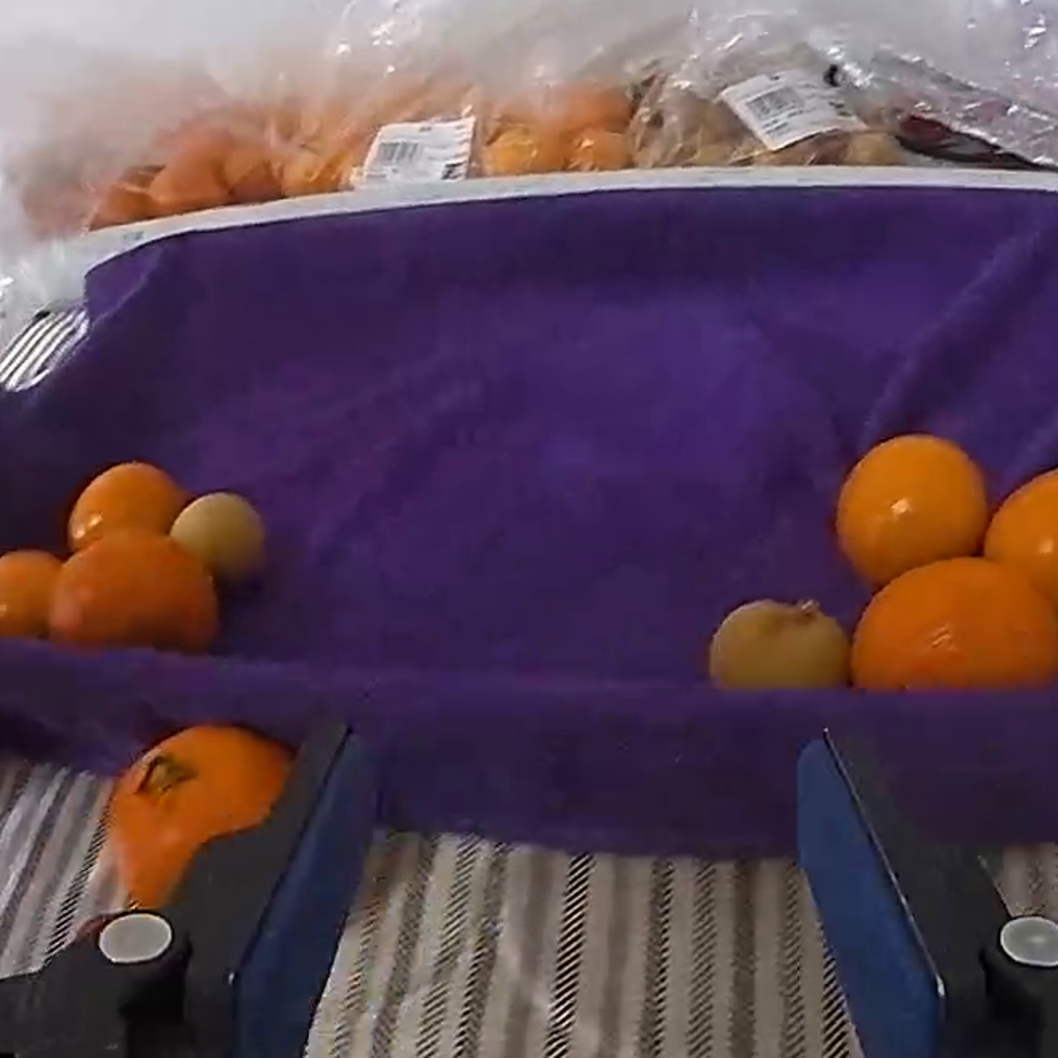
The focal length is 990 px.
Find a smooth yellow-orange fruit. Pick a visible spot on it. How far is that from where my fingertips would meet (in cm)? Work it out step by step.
Where the fingertips would meet: at (593, 769), depth: about 12.9 cm
Smooth yellow-orange fruit: at (909, 500), depth: about 19.8 cm
Forward = object depth - fingertip depth = 19.8 - 12.9 = 6.9 cm
Right of the fingertips: about 6.6 cm
Down from the fingertips: about -3.6 cm
Distance = sqrt(forward^2 + right^2 + down^2) = sqrt(6.9^2 + 6.6^2 + (-3.6)^2) = 10.2 cm
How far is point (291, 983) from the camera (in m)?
0.078
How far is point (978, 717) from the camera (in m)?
0.153
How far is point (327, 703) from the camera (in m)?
0.175
